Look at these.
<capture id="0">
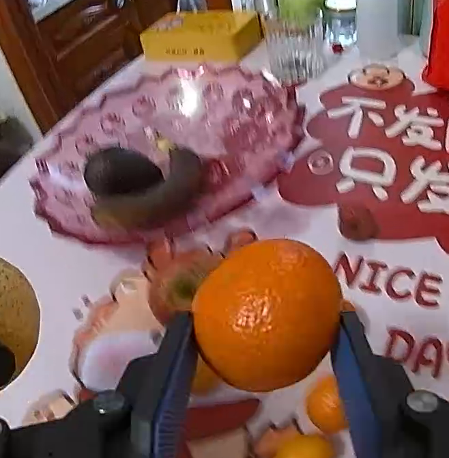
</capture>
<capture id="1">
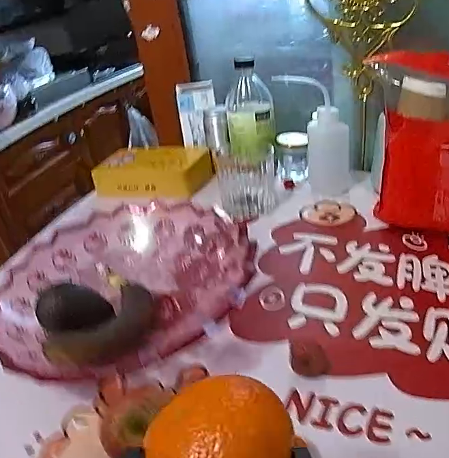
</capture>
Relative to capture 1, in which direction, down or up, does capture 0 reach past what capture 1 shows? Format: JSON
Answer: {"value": "down"}
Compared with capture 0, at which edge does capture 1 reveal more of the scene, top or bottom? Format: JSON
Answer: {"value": "top"}
